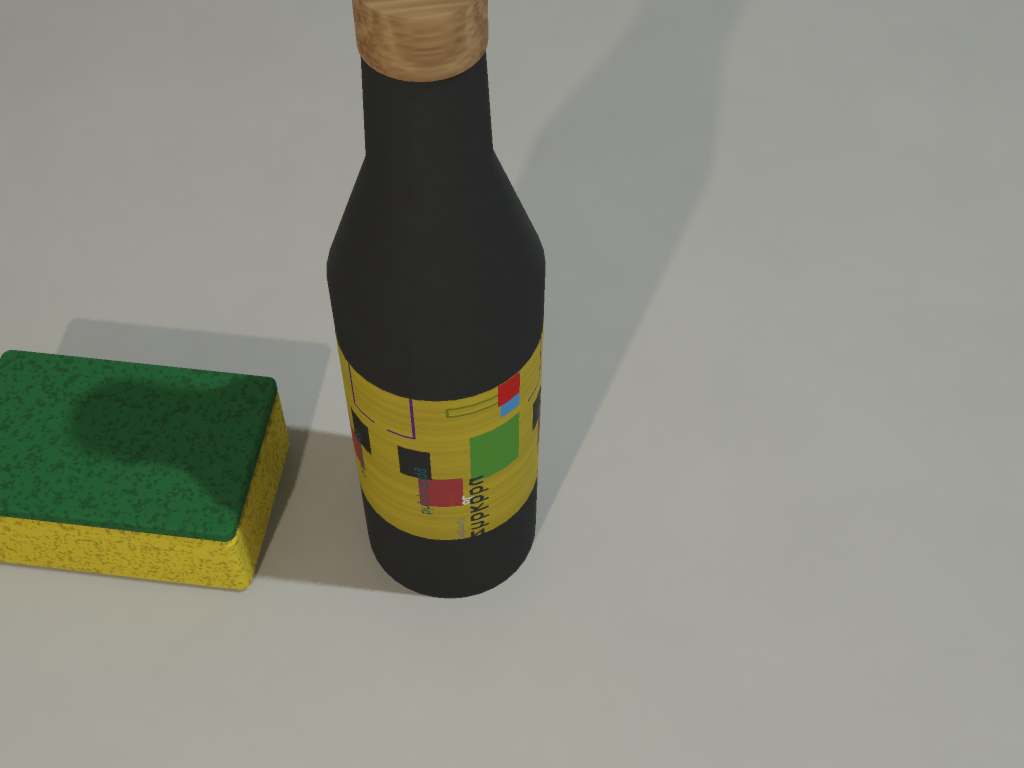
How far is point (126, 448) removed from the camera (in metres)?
0.441

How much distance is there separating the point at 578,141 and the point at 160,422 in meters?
0.240

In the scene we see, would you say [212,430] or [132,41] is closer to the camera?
[212,430]

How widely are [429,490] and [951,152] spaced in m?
0.322

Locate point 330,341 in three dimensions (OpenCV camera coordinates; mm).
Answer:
(-72, -17, 520)

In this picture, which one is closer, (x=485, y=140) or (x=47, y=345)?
(x=485, y=140)

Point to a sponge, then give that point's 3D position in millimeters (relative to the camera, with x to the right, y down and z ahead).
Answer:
[137, 468], at (-124, 28, 436)

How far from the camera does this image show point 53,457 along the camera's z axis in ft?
1.439

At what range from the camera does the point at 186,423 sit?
1.467 ft

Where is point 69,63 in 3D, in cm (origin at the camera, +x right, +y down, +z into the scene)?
(-20.9, -15.1, 62.0)

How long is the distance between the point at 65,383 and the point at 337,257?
0.519ft

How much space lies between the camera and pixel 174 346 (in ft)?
1.699

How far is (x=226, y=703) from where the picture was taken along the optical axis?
42.9cm

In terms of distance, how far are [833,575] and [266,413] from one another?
0.205m

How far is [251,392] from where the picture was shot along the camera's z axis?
0.455 metres

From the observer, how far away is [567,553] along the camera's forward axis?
0.463 metres

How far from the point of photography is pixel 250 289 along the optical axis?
53.6cm
